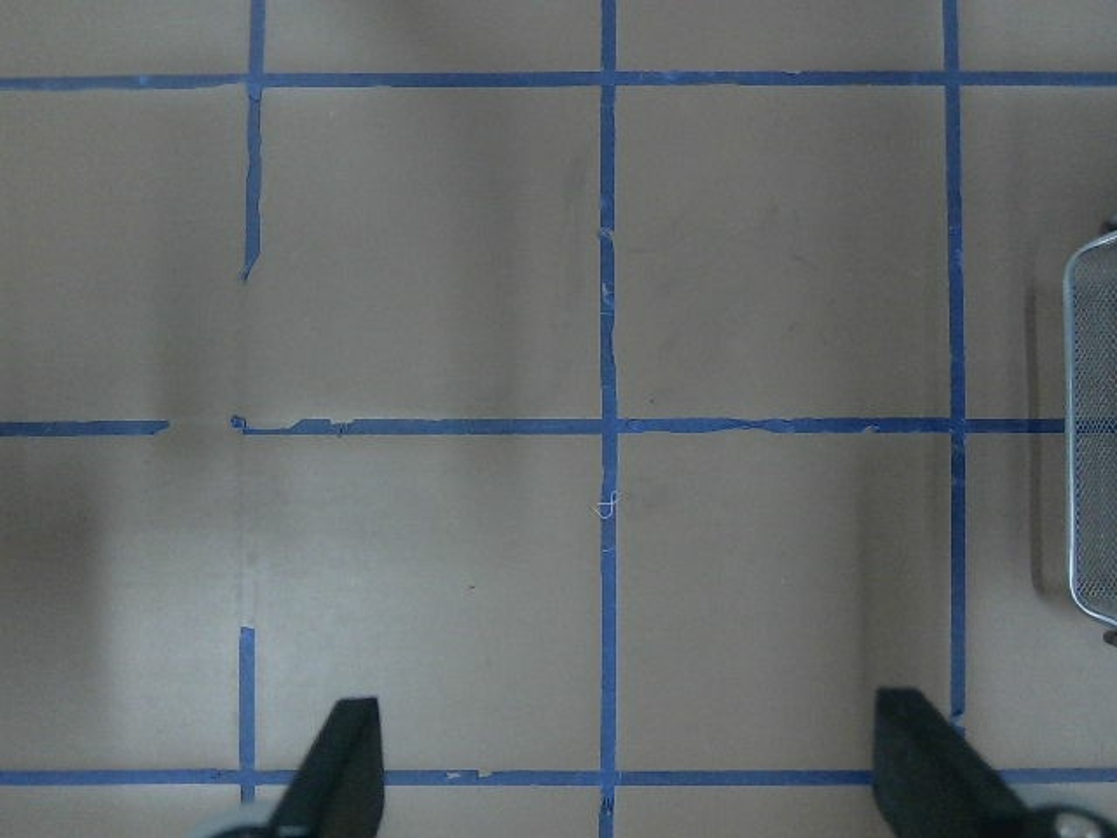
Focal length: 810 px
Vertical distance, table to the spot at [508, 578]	0.0 in
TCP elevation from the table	15.4 in
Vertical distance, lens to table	21.8 in
